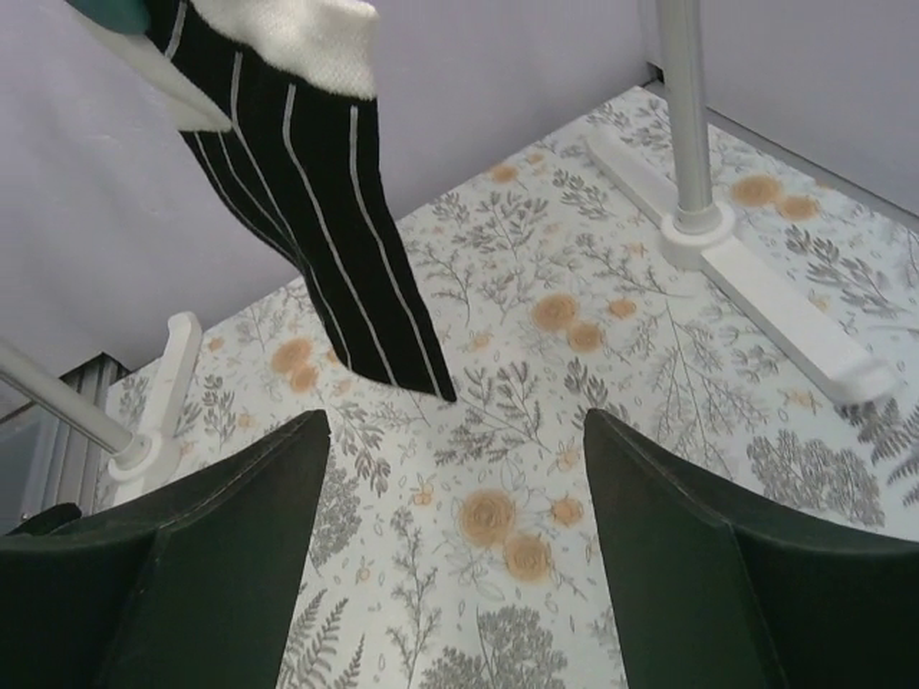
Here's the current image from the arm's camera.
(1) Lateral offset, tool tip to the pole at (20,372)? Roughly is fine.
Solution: 33 cm left
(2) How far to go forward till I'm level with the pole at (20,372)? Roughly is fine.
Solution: 17 cm
